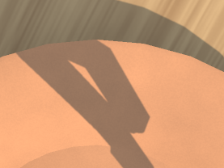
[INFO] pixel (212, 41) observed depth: 180mm
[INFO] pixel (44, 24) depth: 178mm
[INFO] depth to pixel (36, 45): 179mm
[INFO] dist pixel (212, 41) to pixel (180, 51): 17mm
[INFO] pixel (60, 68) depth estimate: 161mm
